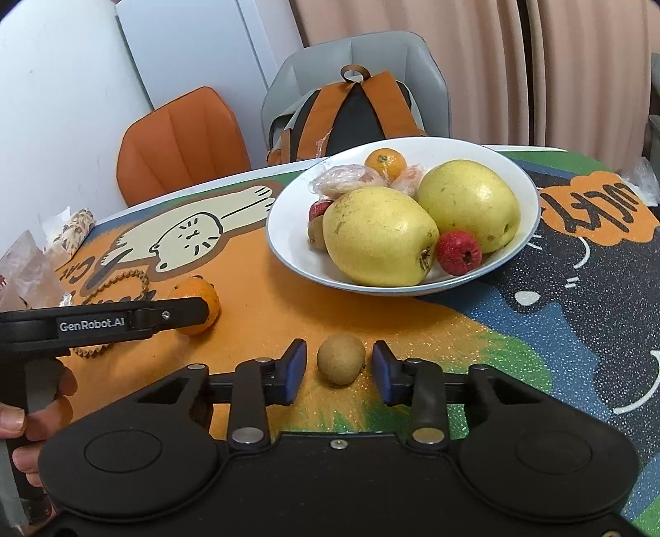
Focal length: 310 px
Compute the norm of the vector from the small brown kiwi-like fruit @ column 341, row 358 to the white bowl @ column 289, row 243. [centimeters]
9.5 cm.
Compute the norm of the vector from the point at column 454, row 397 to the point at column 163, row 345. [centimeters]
22.0 cm.
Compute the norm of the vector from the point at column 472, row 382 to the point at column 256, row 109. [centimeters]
105.5 cm.
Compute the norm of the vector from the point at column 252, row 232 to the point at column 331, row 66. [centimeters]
59.5 cm.
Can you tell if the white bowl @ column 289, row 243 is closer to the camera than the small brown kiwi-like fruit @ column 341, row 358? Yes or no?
No.
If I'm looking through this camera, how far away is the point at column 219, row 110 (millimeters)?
821 mm.
